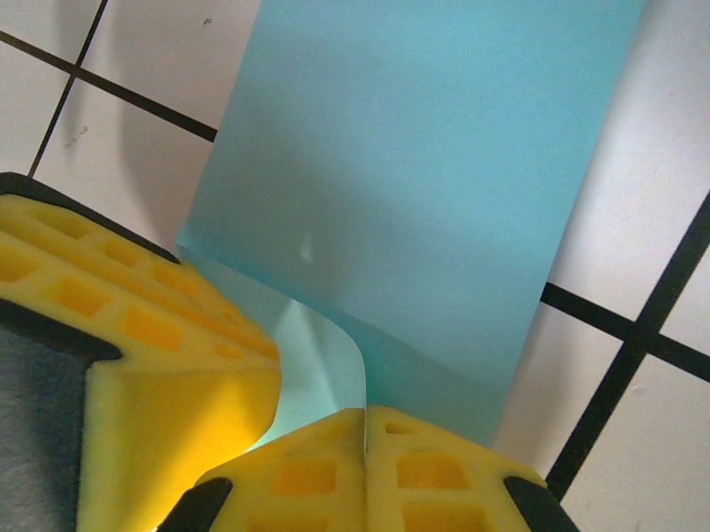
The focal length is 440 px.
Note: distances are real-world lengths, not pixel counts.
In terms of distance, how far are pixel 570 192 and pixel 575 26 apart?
0.035 meters

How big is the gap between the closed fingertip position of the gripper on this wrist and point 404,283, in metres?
0.033

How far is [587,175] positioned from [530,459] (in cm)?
5.5

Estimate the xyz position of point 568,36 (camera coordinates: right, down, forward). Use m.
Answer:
(0.044, -0.048, 0.089)

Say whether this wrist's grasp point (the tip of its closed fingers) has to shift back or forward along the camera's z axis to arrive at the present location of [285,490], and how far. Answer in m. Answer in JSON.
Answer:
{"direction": "back", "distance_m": 0.020}

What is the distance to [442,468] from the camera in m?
0.071

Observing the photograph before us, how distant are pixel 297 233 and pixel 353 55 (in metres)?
0.047

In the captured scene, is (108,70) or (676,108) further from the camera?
(108,70)

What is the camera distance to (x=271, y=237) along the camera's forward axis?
4.52 inches

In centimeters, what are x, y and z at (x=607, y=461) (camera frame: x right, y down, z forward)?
(4.5, 3.4, 7.7)

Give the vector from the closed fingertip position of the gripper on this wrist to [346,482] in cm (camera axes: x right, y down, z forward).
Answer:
(-0.3, -0.4, -3.0)

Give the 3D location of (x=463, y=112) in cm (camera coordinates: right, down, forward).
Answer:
(2.4, -3.5, 9.7)

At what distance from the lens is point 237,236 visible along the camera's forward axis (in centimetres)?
12.0

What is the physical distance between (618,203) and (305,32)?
0.090m

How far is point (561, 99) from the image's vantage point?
0.088 meters

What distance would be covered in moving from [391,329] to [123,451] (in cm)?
5.6

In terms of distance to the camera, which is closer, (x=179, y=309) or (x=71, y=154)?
(x=179, y=309)

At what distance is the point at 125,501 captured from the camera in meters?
0.064

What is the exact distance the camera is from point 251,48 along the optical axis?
0.416 feet

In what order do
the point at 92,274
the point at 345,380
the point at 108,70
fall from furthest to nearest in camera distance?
the point at 108,70
the point at 345,380
the point at 92,274

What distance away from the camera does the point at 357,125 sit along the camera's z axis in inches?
4.24

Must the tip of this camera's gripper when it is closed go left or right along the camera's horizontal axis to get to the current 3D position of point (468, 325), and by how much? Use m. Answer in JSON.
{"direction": "right", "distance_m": 0.021}

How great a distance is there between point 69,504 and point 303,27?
11.8cm

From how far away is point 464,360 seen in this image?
0.294 feet

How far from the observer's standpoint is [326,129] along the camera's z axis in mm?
112

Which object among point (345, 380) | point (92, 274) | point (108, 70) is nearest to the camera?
point (92, 274)

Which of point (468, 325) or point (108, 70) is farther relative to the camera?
point (108, 70)
